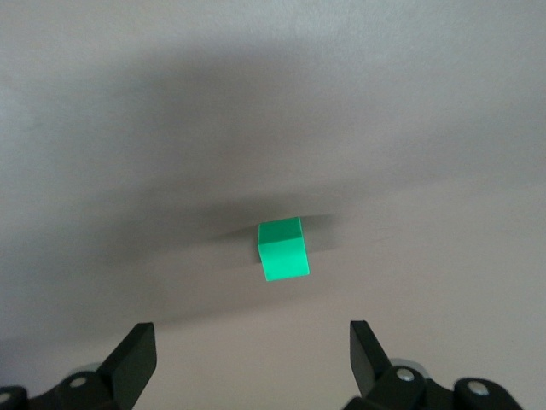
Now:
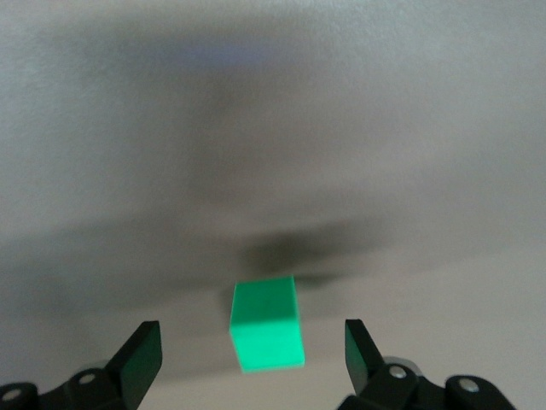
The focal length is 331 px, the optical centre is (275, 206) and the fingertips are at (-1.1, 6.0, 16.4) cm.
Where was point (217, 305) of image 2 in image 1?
[244, 240]
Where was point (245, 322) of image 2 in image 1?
[268, 242]
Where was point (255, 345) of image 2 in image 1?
[275, 259]
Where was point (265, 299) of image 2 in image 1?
[280, 229]
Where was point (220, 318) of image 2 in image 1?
[247, 250]
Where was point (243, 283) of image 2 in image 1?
[263, 222]
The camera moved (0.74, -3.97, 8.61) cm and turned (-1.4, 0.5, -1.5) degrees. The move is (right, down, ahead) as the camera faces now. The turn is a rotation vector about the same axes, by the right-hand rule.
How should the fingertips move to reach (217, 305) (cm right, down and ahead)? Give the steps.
In image 1: (244, 240)
Lens distortion: small
Corrected for the turn = (244, 240) rotated by (1.4, -0.5, 1.5) degrees = (240, 231)
Shift in y = 231 - 305 = -74 px
Pixels from centre = 231 - 206 = 25 px
Depth = (focal length × move down - pixels from centre × move ahead) / shift = (331 × (-3.97) - 25 × 8.61) / (-74) = (-1314.07 - 215.25) / (-74) = -1529.32 / (-74) = 20.7 cm
Right of the camera = (x - centre x) × depth / focal length = (217 - 275) × 20.7 / 331 = -3.6 cm
Down from the camera = (y - centre y) × depth / focal length = (305 - 206) × 20.7 / 331 = 6.2 cm
From the fingertips = (right, down, depth) - fingertips = (-3.6, 6.2, 20.7) - (-1.1, 6.0, 16.4) = (-2.5, 0.2, 4.3) cm
Between the fingers? no
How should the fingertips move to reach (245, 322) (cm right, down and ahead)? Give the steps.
In image 1: (268, 242)
Lens distortion: small
Corrected for the turn = (268, 242) rotated by (1.4, -0.5, 1.5) degrees = (264, 234)
Shift in y = 234 - 322 = -88 px
Pixels from centre = 234 - 206 = 28 px
Depth = (focal length × move down - pixels from centre × move ahead) / shift = (331 × (-3.97) - 28 × 8.61) / (-88) = (-1314.07 - 241.08) / (-88) = -1555.15 / (-88) = 17.7 cm
Right of the camera = (x - centre x) × depth / focal length = (245 - 275) × 17.7 / 331 = -1.6 cm
Down from the camera = (y - centre y) × depth / focal length = (322 - 206) × 17.7 / 331 = 6.2 cm
From the fingertips = (right, down, depth) - fingertips = (-1.6, 6.2, 17.7) - (-1.1, 6.0, 16.4) = (-0.5, 0.2, 1.3) cm
Between the fingers? maybe
